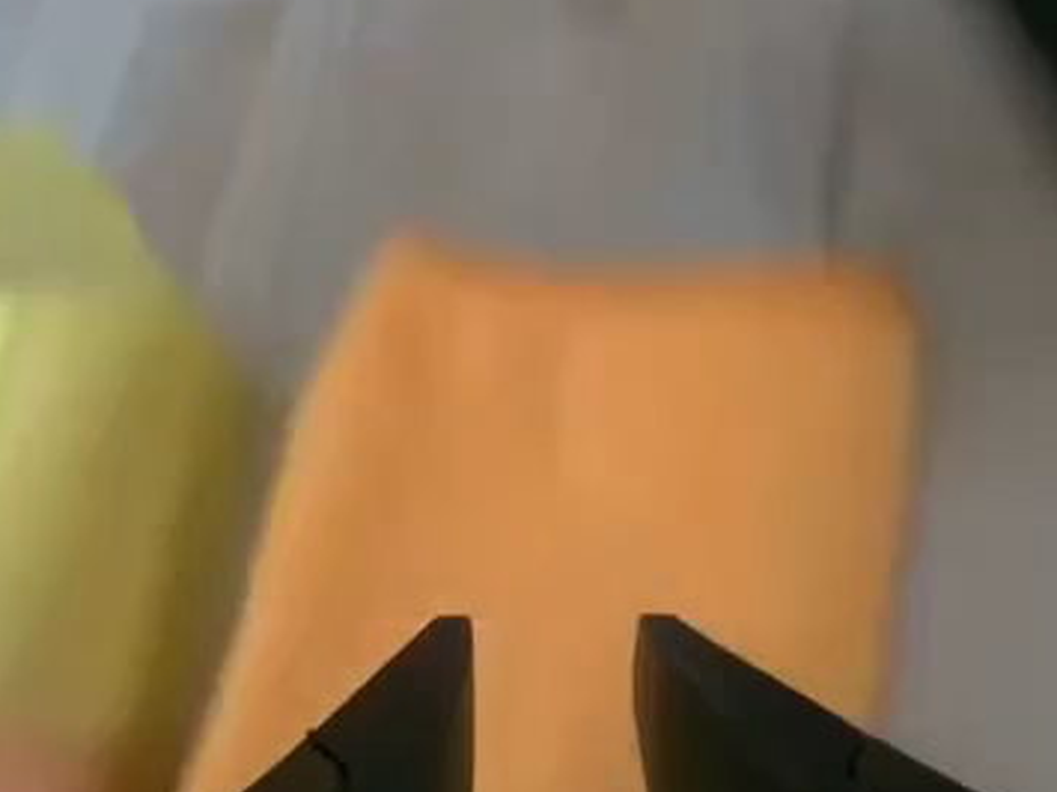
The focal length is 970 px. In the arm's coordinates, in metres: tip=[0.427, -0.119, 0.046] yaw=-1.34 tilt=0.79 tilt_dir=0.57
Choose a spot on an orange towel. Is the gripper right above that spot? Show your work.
Orange towel: at (585, 519)
Spot straight below the gripper: (641, 735)
Error right in the image ~ -0.008 m
Error up in the image ~ 0.038 m
Image right, in the arm's axes = (cos(yaw), sin(yaw)) = (cos(-1.34), sin(-1.34)) = (0.229, -0.973)
Image up, in the arm's axes = (-sin(yaw), cos(yaw)) = (0.973, 0.229)
Move = error right * image right + error up * image up = -0.008 * (0.229, -0.973) + 0.038 * (0.973, 0.229) = (0.035, 0.016) m
Target = tip + move = (0.427, -0.119) + (0.035, 0.016) = (0.462, -0.103) m
Distance to move = sqrt(0.035**2 + 0.016**2) = 0.038 m
Lined up (within 0.02 m)? 0.038 >= 0.02, so no
